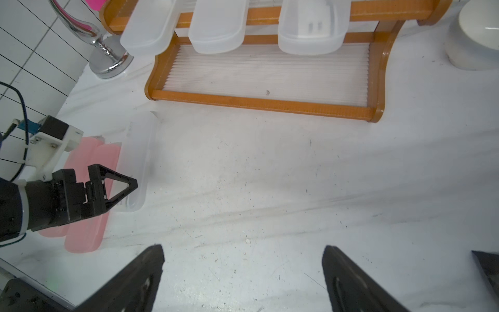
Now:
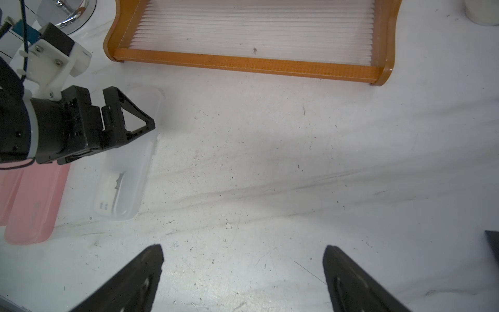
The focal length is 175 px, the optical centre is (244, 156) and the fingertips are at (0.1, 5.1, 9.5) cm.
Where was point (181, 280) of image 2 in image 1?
[208, 286]
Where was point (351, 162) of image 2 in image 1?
[352, 187]
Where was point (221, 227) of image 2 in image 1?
[241, 242]
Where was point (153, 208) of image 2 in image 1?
[184, 224]
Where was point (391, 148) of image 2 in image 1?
[386, 176]
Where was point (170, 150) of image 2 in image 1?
[197, 175]
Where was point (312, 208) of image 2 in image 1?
[319, 227]
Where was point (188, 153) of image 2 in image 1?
[213, 177]
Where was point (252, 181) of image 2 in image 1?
[267, 203]
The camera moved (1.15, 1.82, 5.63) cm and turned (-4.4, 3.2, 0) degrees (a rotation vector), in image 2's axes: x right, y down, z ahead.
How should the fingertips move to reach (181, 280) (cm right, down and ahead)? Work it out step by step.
Match in image 1: (208, 286)
Lens distortion: small
Without the rotation = (208, 286) rotated by (4.4, -3.2, 0) degrees = (200, 268)
Disparity in x = 200 − 181 = 19 px
Pixels from centre = 200 − 244 = -44 px
Depth = (focal length × move right − pixels from centre × move ahead) ÷ disparity = (175 × 1.15 − (-44) × 5.63) ÷ 19 = (201.25 − (-247.72)) ÷ 19 = 448.97 ÷ 19 = 23.6 cm
Right of the camera ≈ -8.5 cm
Down from the camera ≈ 15.6 cm
Offset = (right, down, depth) − fingertips = (-8.5, 15.6, 23.6) − (0.1, 5.1, 9.5) = (-8.6, 10.5, 14.1) cm
Would closing now pinch that exact spot? no
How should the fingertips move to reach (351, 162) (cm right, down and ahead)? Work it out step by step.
Match in image 1: (352, 187)
Lens distortion: small
Without the rotation = (352, 187) rotated by (4.4, -3.2, 0) degrees = (338, 173)
Disparity in x = 338 − 351 = -13 px
Pixels from centre = 338 − 244 = 94 px
Depth = (focal length × move right − pixels from centre × move ahead) ÷ disparity = (175 × 1.15 − 94 × 5.63) ÷ (-13) = (201.25 − 529.22) ÷ (-13) = -327.97 ÷ (-13) = 25.2 cm
Right of the camera = (x − centre x) × depth ÷ focal length = (351 − 244) × 25.2 ÷ 175 = 15.4 cm
Down from the camera = (y − centre y) × depth ÷ focal length = (162 − 156) × 25.2 ÷ 175 = 0.9 cm
Offset = (right, down, depth) − fingertips = (15.4, 0.9, 25.2) − (0.1, 5.1, 9.5) = (15.3, -4.2, 15.7) cm
Would closing now pinch that exact spot? no
